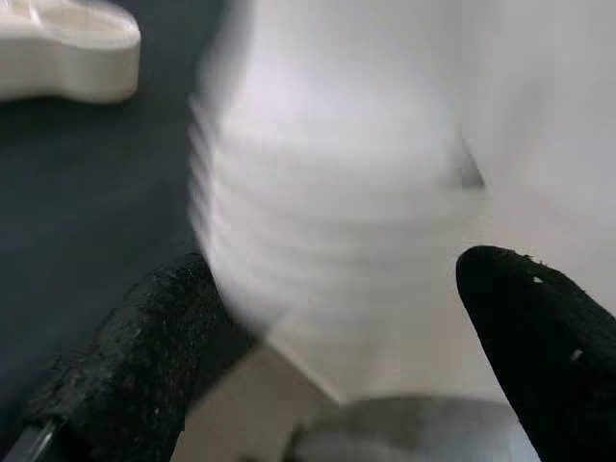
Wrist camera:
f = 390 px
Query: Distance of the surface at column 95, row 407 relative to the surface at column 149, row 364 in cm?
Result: Straight line: 1.0 cm.
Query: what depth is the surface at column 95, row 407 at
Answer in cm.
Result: That's 5.1 cm.
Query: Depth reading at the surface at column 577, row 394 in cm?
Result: Its depth is about 5.9 cm.
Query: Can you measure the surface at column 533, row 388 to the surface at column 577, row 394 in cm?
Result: Looks like 1.1 cm.
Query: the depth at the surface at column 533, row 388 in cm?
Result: Approximately 6.9 cm.
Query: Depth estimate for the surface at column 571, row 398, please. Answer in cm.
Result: That's 6.0 cm.
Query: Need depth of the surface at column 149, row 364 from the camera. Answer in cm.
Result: It's about 6.0 cm away.
